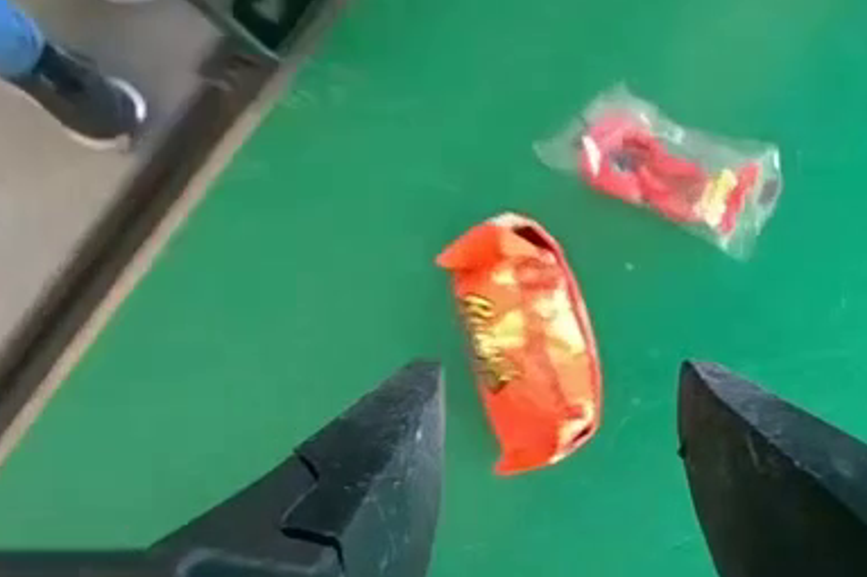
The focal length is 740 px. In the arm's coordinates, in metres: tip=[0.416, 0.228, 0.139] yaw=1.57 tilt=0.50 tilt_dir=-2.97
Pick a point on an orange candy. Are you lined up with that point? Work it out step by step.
Orange candy: at (526, 345)
Spot straight below the gripper: (578, 390)
Offset right in the picture ≈ -0.016 m
Offset up in the picture ≈ 0.013 m
Picture right, in the arm's axes = (cos(yaw), sin(yaw)) = (cos(1.57), sin(1.57)) = (0.001, 1.000)
Picture up, in the arm's axes = (-sin(yaw), cos(yaw)) = (-1.000, 0.001)
Move = offset right × picture right + offset up × picture up = -0.016 × (0.001, 1.000) + 0.013 × (-1.000, 0.001) = (-0.013, -0.016) m
Goal = tip + move = (0.416, 0.228) + (-0.013, -0.016) = (0.403, 0.212) m
Length of the move = √((-0.013)² + (-0.016)²) = 0.021 m
Lined up (within 0.02 m)? 0.021 ≥ 0.02, so no
